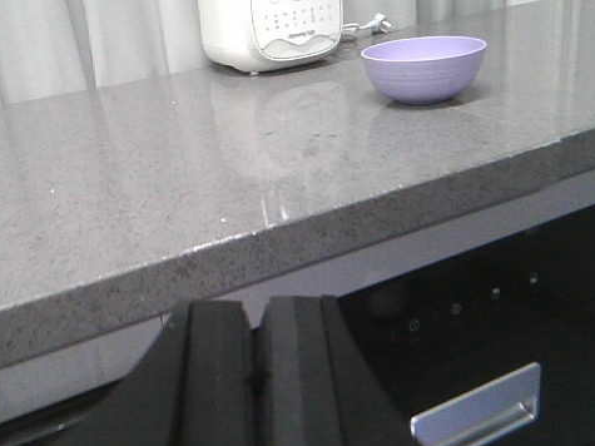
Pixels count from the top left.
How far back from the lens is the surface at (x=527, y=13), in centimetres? 120.2 centimetres
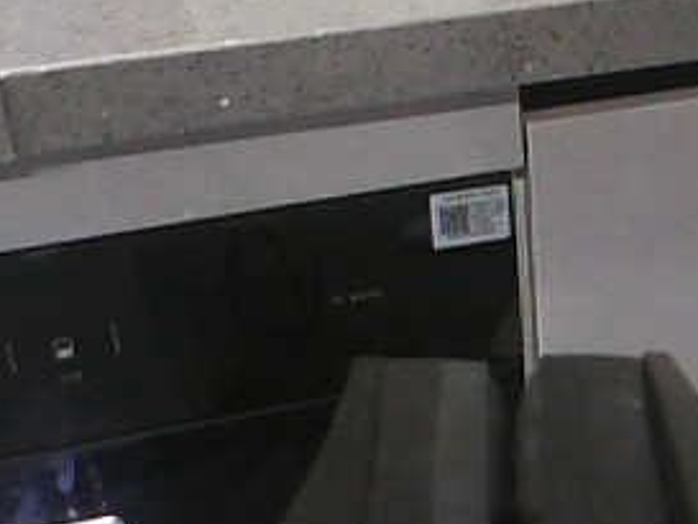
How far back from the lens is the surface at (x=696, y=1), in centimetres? 58.1 centimetres
